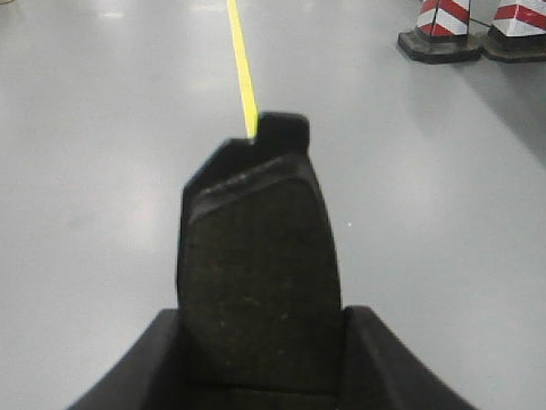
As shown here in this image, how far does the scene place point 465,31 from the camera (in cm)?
278.2

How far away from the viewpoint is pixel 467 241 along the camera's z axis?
1.69m

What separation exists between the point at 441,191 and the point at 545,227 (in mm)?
334

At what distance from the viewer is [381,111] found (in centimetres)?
235.7

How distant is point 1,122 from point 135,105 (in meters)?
0.55

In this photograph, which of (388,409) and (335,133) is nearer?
(388,409)

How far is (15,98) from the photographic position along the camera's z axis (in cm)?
250.0

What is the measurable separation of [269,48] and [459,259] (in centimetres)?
173.0

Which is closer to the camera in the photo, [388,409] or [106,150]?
[388,409]

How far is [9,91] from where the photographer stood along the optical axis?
8.395 ft

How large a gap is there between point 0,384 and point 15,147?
3.740 ft

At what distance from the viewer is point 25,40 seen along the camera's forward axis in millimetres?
3099

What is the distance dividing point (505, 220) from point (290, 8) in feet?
7.22

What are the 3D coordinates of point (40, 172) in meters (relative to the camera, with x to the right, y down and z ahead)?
(-0.835, -0.118, 2.007)

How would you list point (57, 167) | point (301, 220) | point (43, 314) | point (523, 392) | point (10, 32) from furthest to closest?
1. point (10, 32)
2. point (57, 167)
3. point (43, 314)
4. point (523, 392)
5. point (301, 220)

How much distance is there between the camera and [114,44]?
2996 mm

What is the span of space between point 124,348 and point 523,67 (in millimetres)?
2299

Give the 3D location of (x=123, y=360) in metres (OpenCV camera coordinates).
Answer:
(-0.028, 0.030, 0.106)

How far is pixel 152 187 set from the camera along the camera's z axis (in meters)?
1.91

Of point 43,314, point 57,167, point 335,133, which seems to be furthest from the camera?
point 335,133

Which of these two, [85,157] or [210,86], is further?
[210,86]

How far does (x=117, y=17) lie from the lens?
3.37 m

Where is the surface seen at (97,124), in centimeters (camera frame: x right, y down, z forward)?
(-72.0, -33.0, 228.7)
